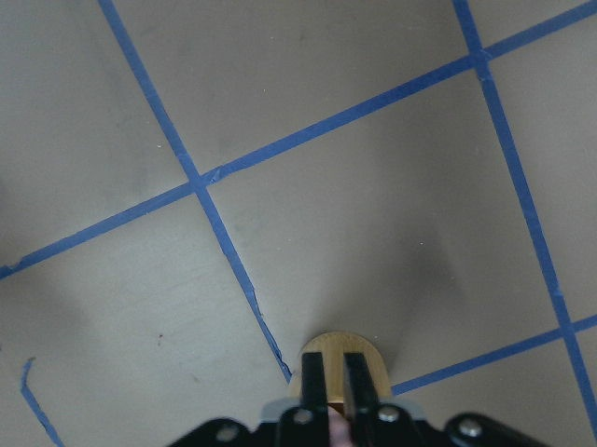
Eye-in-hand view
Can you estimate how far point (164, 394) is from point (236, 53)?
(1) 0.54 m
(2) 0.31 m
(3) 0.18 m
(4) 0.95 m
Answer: (2)
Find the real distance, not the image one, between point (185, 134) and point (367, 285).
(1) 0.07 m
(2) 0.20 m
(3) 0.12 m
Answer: (2)
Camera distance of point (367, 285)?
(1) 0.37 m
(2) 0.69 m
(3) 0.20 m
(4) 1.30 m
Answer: (1)
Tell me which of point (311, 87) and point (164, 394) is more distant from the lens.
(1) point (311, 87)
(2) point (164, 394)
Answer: (2)
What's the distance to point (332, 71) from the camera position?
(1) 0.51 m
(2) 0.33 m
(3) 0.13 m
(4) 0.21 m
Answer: (2)
